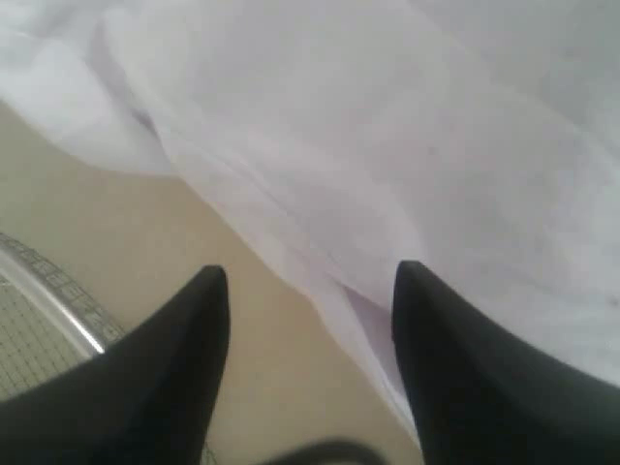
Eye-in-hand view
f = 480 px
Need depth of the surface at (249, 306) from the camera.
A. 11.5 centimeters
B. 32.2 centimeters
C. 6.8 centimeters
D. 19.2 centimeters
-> D
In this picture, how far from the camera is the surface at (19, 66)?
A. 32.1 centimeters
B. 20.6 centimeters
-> B
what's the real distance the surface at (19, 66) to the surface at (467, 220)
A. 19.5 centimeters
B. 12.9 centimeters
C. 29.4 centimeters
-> A
